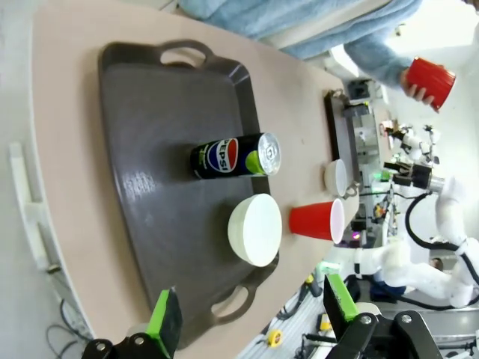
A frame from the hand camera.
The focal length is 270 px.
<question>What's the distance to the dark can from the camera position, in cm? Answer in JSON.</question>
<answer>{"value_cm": 29.7}</answer>
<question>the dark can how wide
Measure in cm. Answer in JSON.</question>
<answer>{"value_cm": 4.5}</answer>
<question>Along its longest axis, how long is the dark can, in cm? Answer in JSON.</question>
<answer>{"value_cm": 12.0}</answer>
